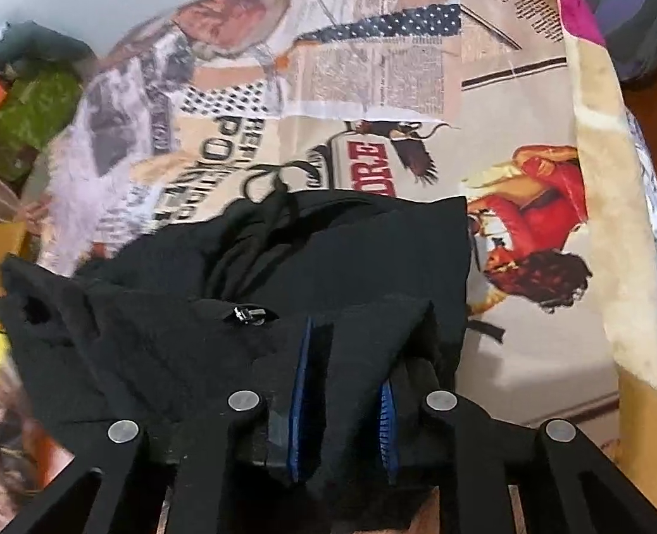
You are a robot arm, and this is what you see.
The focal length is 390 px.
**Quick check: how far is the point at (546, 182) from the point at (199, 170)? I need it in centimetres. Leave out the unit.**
36.0

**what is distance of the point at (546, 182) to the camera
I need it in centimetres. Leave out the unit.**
32.3

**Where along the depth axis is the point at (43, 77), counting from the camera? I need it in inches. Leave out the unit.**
44.7

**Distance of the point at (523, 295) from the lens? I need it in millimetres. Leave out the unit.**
266

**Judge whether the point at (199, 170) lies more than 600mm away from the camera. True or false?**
false

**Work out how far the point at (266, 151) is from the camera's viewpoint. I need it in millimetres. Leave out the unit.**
418

